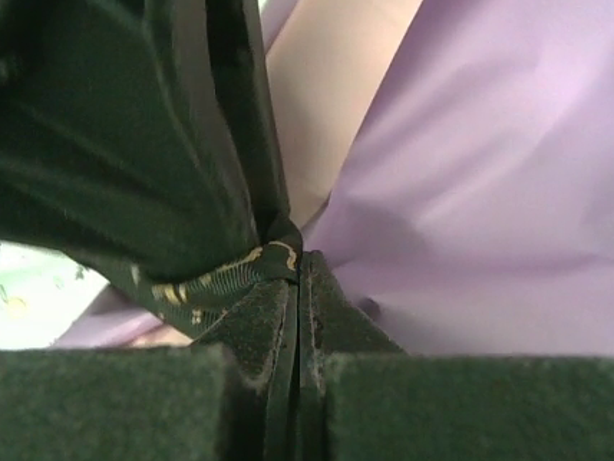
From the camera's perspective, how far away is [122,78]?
0.085 meters

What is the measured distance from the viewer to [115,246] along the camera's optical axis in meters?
0.121

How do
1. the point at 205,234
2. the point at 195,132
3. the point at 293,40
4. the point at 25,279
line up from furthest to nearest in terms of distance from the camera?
the point at 25,279 > the point at 293,40 > the point at 205,234 > the point at 195,132

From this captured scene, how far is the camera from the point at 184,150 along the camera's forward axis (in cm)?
9.6

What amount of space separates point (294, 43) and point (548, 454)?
12.1 centimetres

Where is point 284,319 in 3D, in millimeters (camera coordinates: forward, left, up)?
(98, 4, -15)

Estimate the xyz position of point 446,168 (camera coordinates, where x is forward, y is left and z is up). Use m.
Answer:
(0.157, -0.039, 0.017)

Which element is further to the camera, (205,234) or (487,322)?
(487,322)

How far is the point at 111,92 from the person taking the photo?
0.088m

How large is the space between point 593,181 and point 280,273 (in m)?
0.086

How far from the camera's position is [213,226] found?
0.113 metres

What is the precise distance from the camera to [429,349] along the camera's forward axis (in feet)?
0.481

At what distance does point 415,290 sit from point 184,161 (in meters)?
0.078

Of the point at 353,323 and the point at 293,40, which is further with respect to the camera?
the point at 293,40

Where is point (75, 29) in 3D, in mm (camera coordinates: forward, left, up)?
(78, 33, 29)

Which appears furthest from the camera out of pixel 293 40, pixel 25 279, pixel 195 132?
pixel 25 279

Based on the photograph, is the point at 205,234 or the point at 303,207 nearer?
the point at 205,234

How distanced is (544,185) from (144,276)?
105 millimetres

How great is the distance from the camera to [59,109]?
0.093m

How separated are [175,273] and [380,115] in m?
0.074

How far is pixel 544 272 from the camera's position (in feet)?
0.477

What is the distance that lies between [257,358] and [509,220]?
96 mm

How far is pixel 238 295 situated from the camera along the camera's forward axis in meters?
0.122
